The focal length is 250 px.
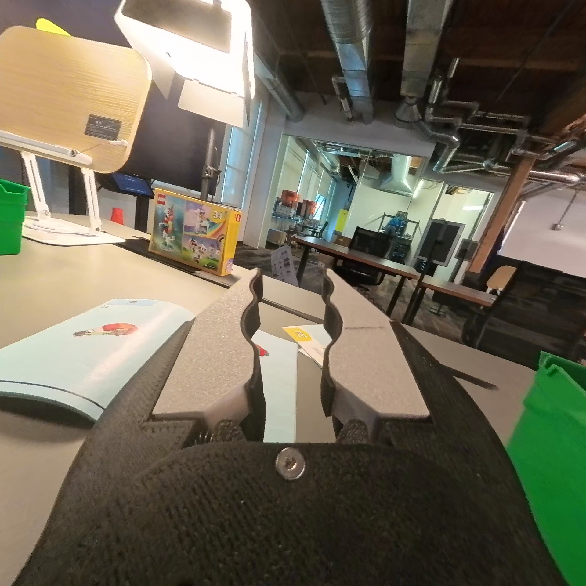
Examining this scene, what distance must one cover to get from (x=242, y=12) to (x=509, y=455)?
731 mm

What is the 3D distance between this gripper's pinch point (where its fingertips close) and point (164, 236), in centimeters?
50.0

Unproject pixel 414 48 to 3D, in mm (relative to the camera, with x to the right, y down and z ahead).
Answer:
(1276, -2557, 2573)

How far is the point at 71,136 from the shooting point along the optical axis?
18.55 inches

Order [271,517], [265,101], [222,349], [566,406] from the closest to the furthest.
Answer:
[271,517]
[222,349]
[566,406]
[265,101]

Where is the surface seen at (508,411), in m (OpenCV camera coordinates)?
(0.269, 0.149, 0.308)

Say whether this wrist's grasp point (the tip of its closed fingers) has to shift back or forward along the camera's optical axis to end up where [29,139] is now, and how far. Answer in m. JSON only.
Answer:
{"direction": "forward", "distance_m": 0.327}

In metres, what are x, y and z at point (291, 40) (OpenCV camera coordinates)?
(-0.027, -3.419, 3.332)

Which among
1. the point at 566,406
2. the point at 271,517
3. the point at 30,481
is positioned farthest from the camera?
the point at 566,406

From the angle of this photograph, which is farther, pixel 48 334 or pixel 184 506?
pixel 48 334

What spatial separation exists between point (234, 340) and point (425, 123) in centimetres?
514.6

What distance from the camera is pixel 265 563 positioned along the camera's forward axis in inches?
1.52

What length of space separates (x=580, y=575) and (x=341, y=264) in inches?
117.05

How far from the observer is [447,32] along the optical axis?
2819 mm

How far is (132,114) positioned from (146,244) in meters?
0.277

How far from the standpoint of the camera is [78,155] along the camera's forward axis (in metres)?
0.451

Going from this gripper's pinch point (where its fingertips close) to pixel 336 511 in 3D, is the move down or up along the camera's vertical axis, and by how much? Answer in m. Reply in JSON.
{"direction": "down", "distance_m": 0.052}

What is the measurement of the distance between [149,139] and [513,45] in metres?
3.989

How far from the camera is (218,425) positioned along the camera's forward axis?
60 mm

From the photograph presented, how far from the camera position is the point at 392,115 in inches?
167.16

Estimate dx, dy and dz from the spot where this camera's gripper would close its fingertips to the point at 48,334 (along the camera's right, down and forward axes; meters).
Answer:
(-0.224, 0.052, 0.072)

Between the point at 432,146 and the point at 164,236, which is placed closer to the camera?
the point at 164,236

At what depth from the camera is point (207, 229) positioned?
0.514 m

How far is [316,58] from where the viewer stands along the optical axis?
361.7 cm

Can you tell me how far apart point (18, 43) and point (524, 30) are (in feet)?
14.633

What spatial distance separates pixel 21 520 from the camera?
0.113 meters

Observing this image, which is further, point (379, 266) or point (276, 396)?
point (379, 266)
